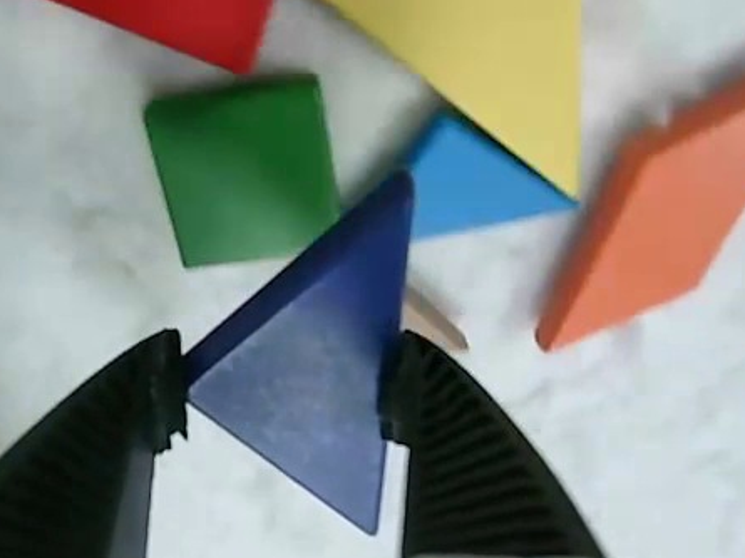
Q1. need width of the green square
A1. 3.3 cm.

Q2. Estimate, in the real 3D scene, the distance from the dark blue triangle at (287, 374) to the green square at (243, 151).
A2. 4.6 cm.

Q3. How far back from the lens is the dark blue triangle at (287, 374)?
A3. 12.4 cm.

Q4. Estimate the distance from the camera to the green square.
A4. 14.6 cm.

